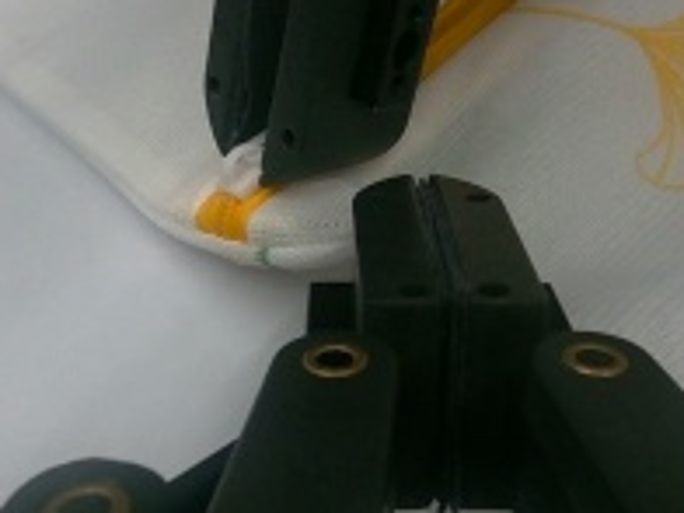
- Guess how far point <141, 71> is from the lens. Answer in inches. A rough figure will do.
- 6 inches or so.
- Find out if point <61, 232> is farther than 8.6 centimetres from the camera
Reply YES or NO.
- YES
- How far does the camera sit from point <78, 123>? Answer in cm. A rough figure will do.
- I'd estimate 16 centimetres.
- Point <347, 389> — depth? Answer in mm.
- The depth is 72 millimetres.
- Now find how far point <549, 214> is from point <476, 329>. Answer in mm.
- Around 59 millimetres.
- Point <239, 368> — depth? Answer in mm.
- That's 125 millimetres.
